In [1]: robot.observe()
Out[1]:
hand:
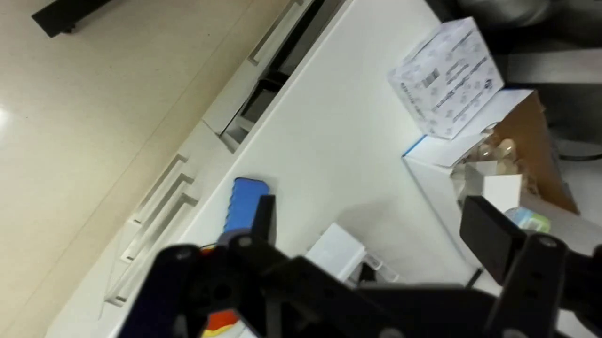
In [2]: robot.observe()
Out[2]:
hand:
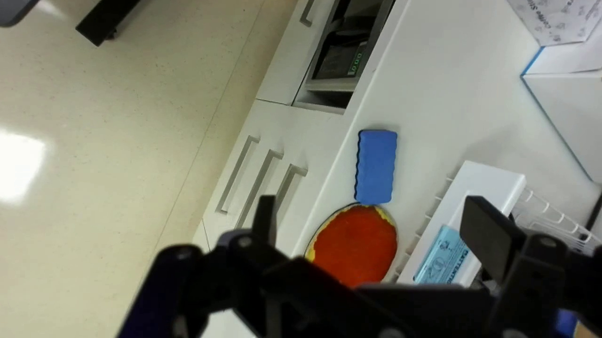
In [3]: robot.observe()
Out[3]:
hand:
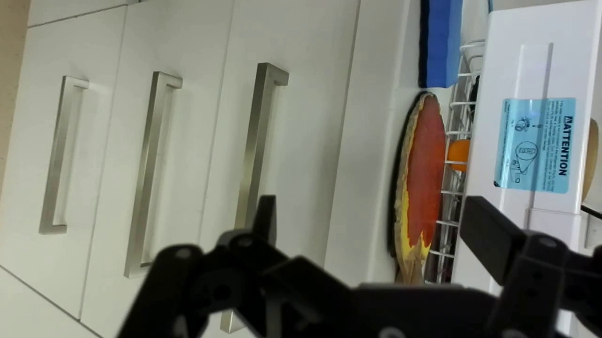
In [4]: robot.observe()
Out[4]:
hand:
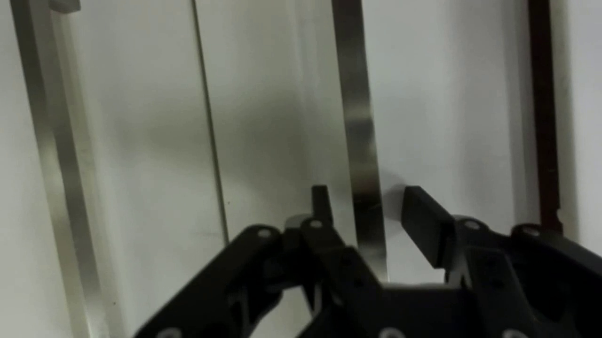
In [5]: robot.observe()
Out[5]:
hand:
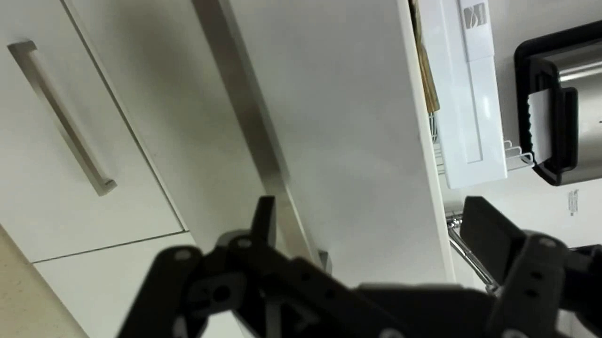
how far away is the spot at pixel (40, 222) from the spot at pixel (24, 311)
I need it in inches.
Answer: 10.7 inches.
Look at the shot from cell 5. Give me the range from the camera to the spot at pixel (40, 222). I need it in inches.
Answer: 25.3 inches.
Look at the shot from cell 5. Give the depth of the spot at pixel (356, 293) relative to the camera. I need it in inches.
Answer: 3.3 inches.
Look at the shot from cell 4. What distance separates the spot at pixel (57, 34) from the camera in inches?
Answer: 8.0 inches.
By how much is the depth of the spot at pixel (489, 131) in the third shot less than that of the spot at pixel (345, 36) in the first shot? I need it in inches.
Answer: 7.1 inches.
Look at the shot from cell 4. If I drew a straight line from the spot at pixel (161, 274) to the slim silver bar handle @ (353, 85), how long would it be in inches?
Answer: 6.5 inches.
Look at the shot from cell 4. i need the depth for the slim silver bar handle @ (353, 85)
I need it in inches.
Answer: 5.6 inches.
